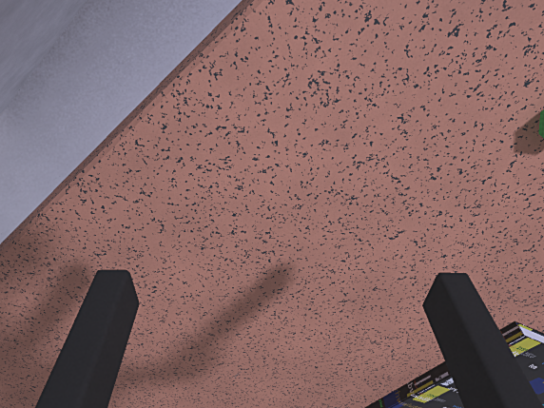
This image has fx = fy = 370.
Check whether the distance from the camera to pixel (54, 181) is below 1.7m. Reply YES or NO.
YES.
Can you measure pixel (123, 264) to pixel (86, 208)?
0.044m.
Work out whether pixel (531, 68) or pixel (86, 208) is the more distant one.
Pixel (86, 208).
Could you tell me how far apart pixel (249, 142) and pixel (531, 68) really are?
0.117m.
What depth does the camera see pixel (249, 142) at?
0.168m.
